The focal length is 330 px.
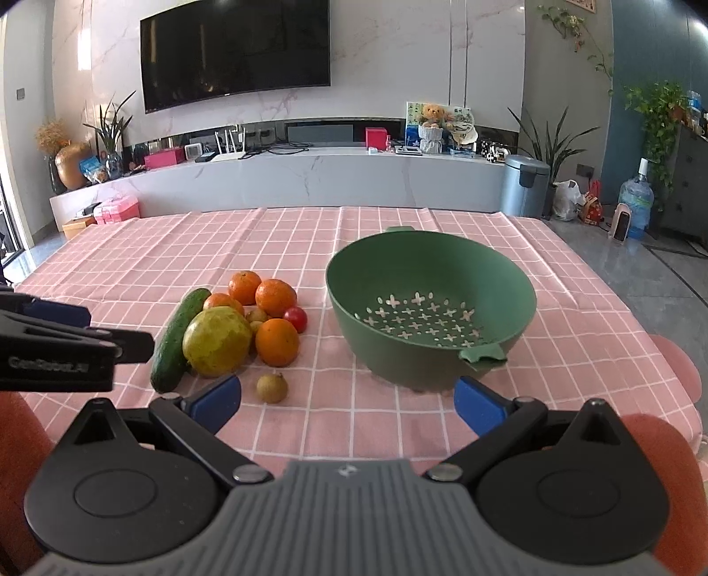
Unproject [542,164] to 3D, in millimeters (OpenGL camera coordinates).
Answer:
(944, 654, -1326)

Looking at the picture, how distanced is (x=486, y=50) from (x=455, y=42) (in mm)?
196

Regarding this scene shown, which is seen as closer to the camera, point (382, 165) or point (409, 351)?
point (409, 351)

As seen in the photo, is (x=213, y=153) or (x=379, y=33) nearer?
(x=379, y=33)

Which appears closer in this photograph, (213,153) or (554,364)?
(554,364)

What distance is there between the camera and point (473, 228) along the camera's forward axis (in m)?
0.578

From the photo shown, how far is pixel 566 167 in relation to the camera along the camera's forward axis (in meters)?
1.790

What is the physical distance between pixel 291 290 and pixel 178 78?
1.962m

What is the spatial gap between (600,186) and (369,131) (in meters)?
1.608

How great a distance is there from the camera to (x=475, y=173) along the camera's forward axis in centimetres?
164.7

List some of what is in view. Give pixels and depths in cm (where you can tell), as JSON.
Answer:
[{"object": "empty green colander", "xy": [398, 359], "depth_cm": 23.3}, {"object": "cucumber", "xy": [179, 339], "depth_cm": 28.8}, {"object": "small red tomato", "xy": [295, 318]}, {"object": "big yellow-green fruit", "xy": [217, 341], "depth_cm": 26.5}, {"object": "small brown fruit", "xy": [271, 388], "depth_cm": 26.2}]

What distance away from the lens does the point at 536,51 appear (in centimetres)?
136.6

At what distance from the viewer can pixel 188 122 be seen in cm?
171.6

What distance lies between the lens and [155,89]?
1.485 metres

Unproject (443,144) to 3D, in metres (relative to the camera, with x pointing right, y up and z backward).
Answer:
(0.546, 0.891, -1.730)

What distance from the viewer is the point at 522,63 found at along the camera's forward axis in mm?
1432

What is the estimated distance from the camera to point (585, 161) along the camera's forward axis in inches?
68.53

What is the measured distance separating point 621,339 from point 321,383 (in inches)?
14.89
